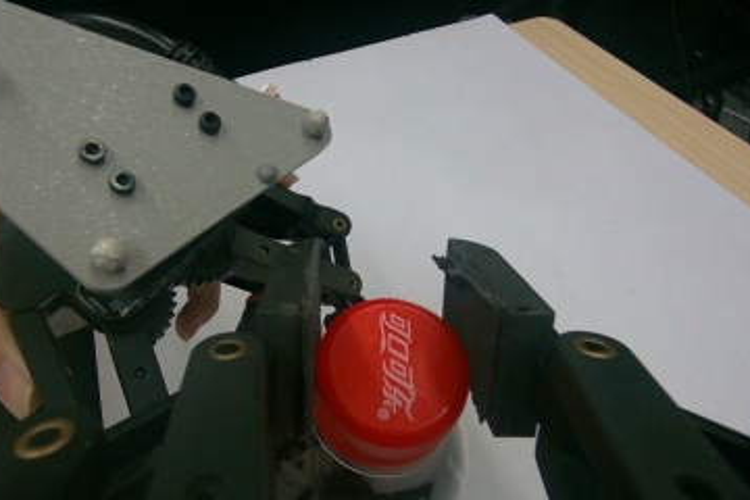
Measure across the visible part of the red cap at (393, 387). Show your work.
Actual size: about 2.7 cm
Opposite edges: (315, 387), (467, 387)
Size in pixels = 467 - 315 = 152 px
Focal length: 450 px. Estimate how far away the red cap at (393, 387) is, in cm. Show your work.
Distance from the camera = focal length * actual size / size in pixels = 450 * 2.7 / 152 = 8.0 cm
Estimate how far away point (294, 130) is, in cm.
9.9
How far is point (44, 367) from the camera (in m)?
0.110
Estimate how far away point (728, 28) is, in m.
1.416
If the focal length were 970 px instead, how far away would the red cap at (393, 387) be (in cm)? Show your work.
Distance from the camera = focal length * actual size / size in pixels = 970 * 2.7 / 152 = 17.2 cm
